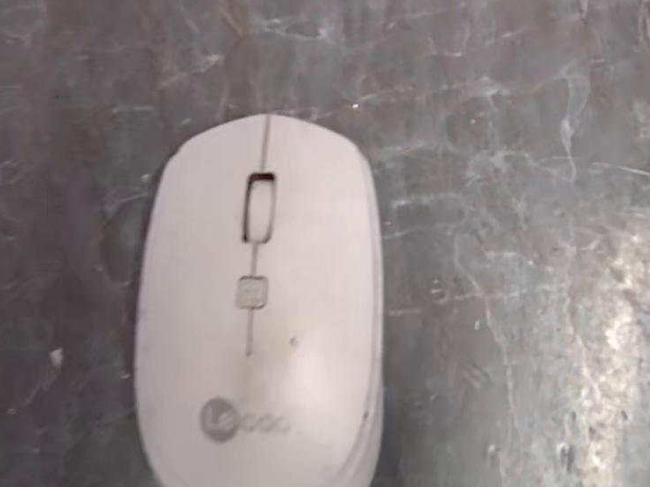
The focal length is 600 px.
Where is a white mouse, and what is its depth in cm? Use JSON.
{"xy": [257, 298], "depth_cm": 13.4}
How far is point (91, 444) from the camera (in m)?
0.163
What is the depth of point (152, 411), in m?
0.136
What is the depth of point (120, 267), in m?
0.165
